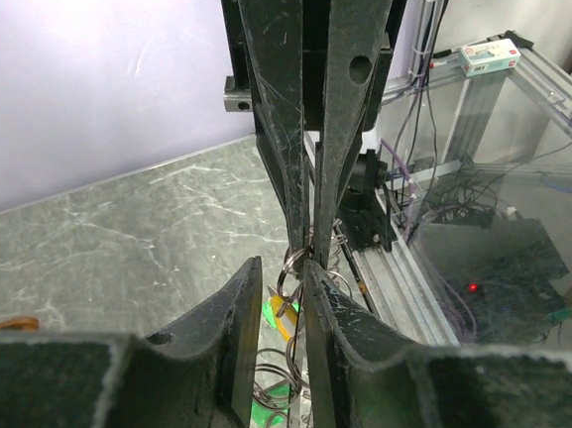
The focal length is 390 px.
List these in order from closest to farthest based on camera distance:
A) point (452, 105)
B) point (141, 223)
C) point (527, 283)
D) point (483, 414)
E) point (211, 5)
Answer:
point (483, 414), point (527, 283), point (211, 5), point (141, 223), point (452, 105)

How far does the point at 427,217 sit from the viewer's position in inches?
27.00

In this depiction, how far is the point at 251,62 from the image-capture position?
5.45 inches

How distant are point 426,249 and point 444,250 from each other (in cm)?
2.8

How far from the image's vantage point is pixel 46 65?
0.646 m

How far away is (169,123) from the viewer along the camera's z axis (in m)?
0.802

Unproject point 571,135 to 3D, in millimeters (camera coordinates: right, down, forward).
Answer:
(557, -154, 751)

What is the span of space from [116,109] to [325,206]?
0.711m

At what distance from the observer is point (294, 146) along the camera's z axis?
5.76 inches

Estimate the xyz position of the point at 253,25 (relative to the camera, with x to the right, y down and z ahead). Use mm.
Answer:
(-11, -63, 129)

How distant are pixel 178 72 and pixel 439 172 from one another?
0.529 m

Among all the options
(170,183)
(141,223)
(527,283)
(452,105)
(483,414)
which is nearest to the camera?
(483,414)

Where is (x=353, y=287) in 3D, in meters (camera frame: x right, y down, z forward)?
(0.106, 0.116, 0.609)

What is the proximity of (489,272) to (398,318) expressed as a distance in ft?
0.552

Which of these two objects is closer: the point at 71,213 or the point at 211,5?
the point at 211,5

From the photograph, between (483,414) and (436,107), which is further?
(436,107)

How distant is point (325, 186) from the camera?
0.149 metres

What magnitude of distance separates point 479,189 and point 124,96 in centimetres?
68.3

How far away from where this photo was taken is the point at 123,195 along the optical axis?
0.784 metres

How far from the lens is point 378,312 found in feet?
1.919

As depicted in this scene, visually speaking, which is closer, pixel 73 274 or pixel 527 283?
pixel 527 283

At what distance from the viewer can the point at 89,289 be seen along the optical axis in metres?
0.669

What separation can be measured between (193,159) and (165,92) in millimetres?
143
